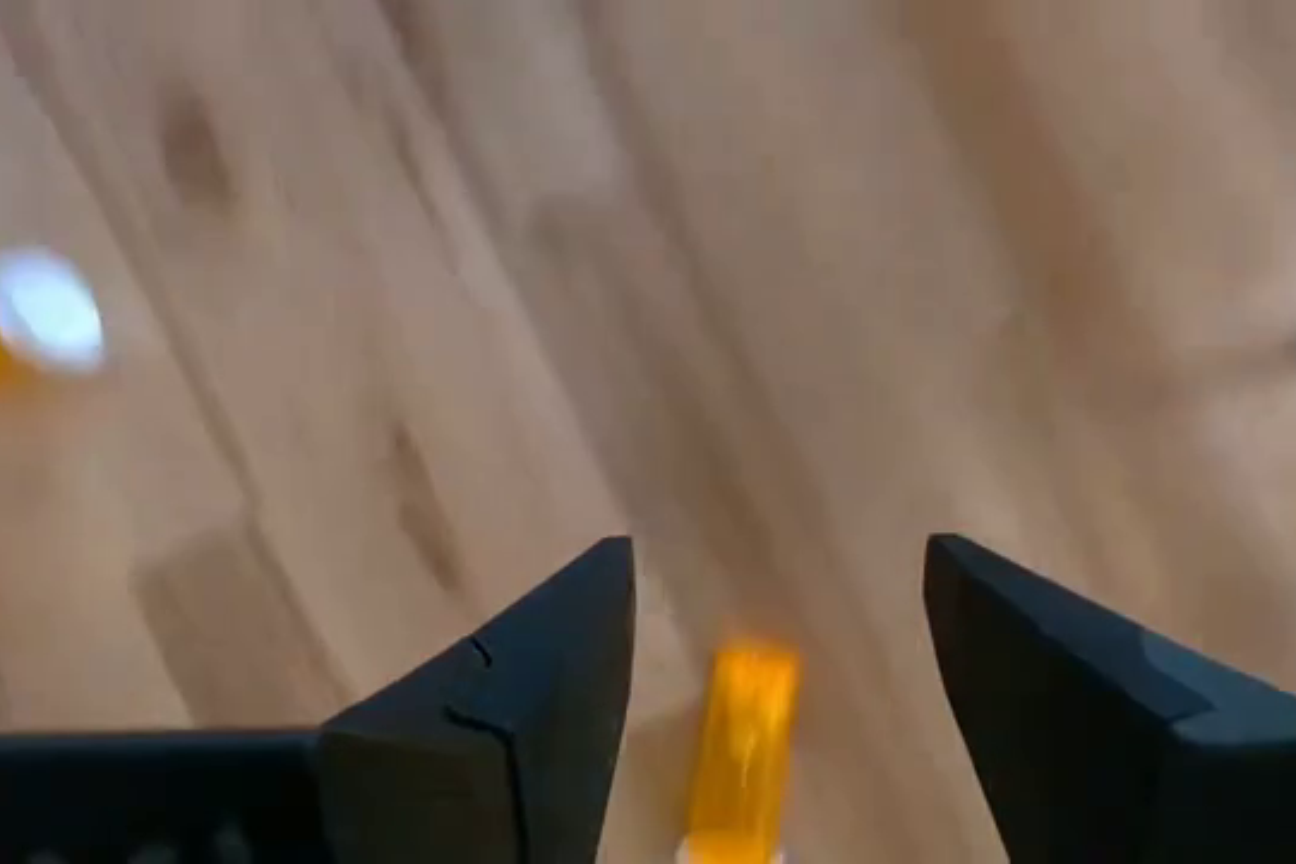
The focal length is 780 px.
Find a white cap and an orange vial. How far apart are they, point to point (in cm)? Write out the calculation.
White cap: at (39, 301), depth ≈ 20.4 cm
Orange vial: at (754, 692), depth ≈ 21.4 cm
Gap across the image ≈ 21.8 cm
Depth gap = 21.4 − 20.4 = 1.0 cm
Straight-line distance = √(gap across the image² + depth gap²) = √(21.8² + 1.0²) = 21.8 cm
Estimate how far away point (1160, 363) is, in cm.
22.7
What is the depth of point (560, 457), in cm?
22.0
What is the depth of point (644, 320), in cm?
22.2
